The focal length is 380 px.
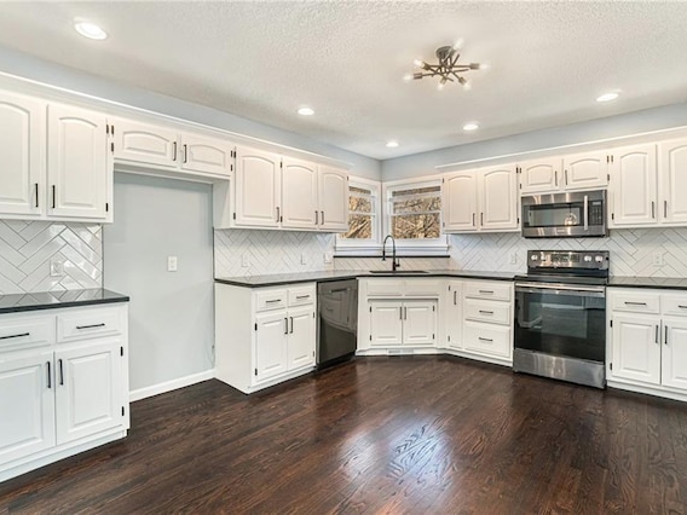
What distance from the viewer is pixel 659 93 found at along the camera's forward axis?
10.5 ft

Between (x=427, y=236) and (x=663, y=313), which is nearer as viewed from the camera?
(x=663, y=313)

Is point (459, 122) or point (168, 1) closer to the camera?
point (168, 1)

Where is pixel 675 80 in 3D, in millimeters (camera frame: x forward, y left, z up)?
(2947, -2620, 1397)

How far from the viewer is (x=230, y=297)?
3487 millimetres

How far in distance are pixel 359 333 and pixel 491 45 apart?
3.03 m

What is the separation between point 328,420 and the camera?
2761 millimetres

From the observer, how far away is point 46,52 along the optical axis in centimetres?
256

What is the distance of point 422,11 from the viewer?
2.09 metres

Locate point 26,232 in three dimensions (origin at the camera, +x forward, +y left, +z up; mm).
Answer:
(2596, 2167, 169)

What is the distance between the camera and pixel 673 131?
3171 mm

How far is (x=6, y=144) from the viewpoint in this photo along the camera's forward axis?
89.9 inches

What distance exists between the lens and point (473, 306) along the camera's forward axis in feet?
13.5

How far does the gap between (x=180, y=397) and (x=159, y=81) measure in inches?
102

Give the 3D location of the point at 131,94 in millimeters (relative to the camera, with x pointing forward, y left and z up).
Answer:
(3082, 1725, 1322)

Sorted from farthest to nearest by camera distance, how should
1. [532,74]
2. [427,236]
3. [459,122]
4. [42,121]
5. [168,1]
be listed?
[427,236]
[459,122]
[532,74]
[42,121]
[168,1]

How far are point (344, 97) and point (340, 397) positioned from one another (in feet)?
8.50

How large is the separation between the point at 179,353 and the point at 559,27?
12.4 ft

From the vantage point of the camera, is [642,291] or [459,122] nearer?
[642,291]

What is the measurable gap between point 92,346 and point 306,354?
1850 millimetres

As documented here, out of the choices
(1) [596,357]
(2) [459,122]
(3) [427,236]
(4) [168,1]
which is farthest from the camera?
(3) [427,236]

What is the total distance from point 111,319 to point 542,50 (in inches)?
132

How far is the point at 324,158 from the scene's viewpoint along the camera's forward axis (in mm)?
4249
